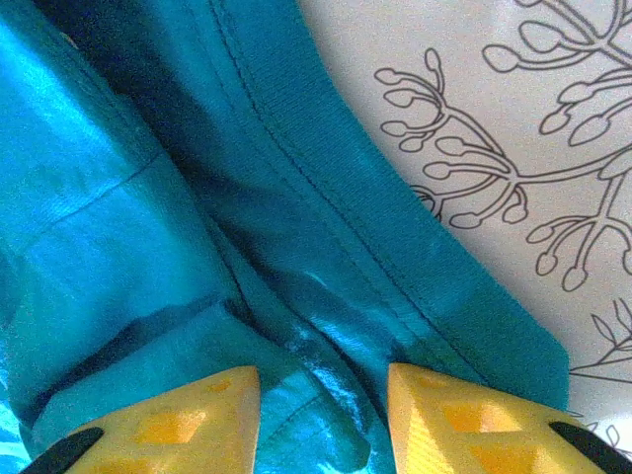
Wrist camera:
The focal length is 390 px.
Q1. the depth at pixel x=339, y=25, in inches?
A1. 2.6 inches

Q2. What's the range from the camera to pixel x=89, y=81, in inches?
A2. 2.7 inches

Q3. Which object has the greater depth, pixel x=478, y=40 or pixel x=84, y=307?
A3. pixel x=84, y=307

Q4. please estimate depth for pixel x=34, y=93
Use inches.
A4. 2.7 inches

